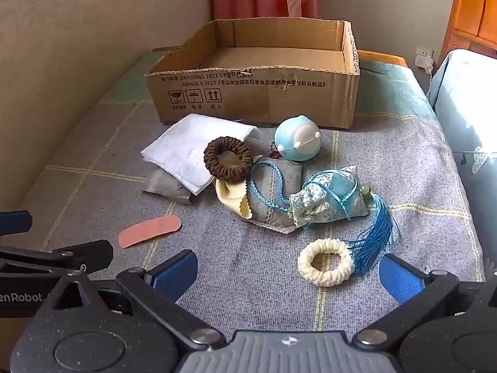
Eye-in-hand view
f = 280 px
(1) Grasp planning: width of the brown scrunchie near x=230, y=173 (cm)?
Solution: 4 centimetres
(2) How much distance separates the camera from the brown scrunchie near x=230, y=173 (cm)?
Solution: 25 centimetres
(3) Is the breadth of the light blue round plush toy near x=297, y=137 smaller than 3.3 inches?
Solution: Yes
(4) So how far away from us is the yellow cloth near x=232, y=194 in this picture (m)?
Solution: 0.25 metres
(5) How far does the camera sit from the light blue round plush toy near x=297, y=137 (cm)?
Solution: 27 centimetres
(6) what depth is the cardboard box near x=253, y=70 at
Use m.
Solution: 0.28 metres
